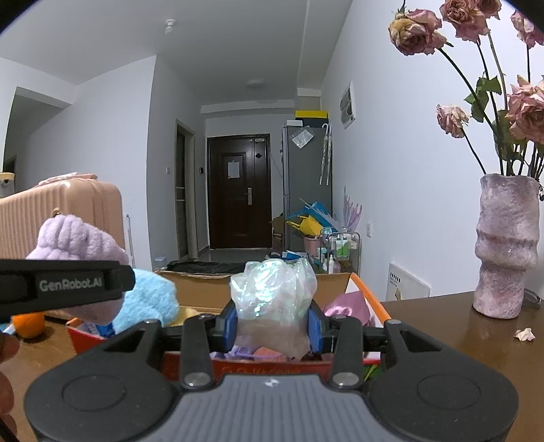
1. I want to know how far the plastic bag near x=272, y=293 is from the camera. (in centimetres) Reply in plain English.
The plastic bag near x=272, y=293 lies at roughly 12.0 centimetres from the camera.
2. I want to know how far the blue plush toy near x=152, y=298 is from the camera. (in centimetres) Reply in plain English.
The blue plush toy near x=152, y=298 lies at roughly 24.3 centimetres from the camera.
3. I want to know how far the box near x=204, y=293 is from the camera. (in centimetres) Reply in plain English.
The box near x=204, y=293 lies at roughly 40.1 centimetres from the camera.
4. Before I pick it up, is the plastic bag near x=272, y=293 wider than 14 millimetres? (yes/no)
Yes
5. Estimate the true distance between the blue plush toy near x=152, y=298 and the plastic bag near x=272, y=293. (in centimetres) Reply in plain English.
The Euclidean distance from the blue plush toy near x=152, y=298 to the plastic bag near x=272, y=293 measures 18.0 centimetres.
